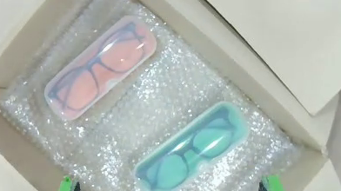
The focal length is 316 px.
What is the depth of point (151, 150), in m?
0.41
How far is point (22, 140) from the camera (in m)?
0.39
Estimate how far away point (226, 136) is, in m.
0.38
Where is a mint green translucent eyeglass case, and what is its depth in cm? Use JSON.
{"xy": [189, 150], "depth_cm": 37.9}
